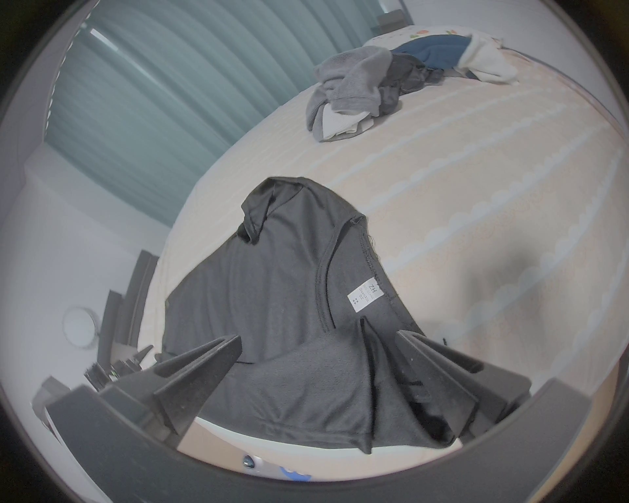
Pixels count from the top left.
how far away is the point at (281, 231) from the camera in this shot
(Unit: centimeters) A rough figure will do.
25 centimeters
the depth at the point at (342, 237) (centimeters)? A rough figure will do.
19 centimeters
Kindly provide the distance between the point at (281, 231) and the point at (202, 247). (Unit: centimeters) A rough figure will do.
32 centimeters
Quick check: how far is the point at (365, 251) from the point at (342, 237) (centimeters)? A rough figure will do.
3 centimeters
